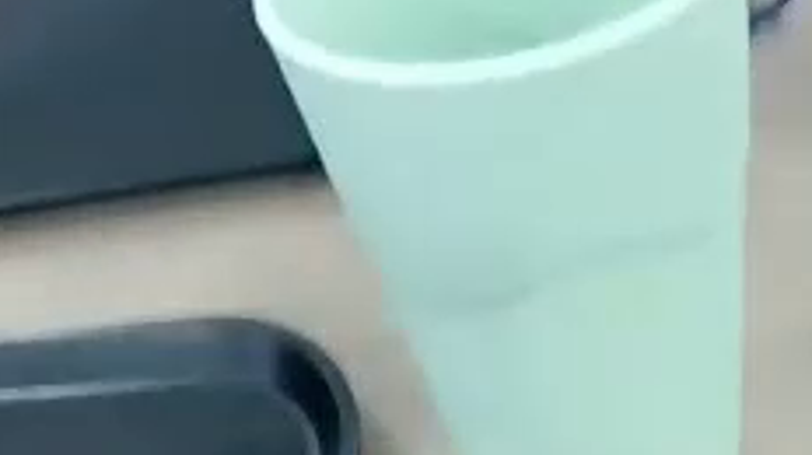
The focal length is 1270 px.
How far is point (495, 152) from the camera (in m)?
0.195
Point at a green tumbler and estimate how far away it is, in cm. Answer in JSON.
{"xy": [547, 260], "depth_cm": 21.5}
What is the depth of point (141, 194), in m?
0.450
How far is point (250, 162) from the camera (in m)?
0.438
